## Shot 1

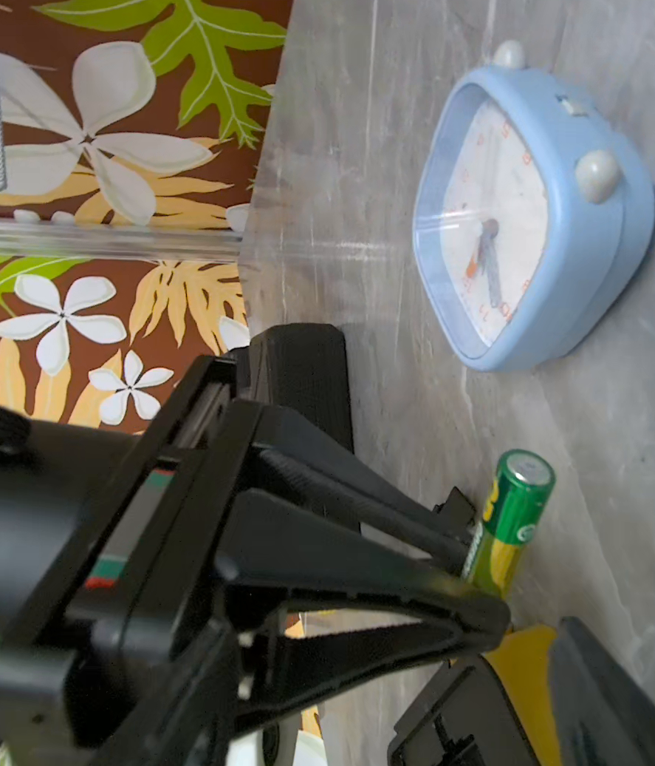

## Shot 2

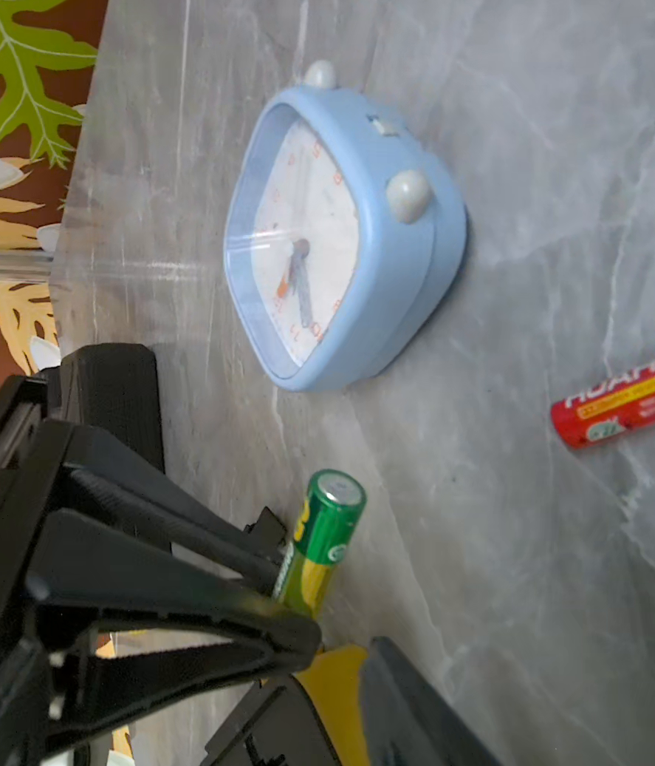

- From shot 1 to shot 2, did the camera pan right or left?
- Right.
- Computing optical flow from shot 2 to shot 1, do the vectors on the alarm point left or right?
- Right.
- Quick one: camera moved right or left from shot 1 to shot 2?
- Right.
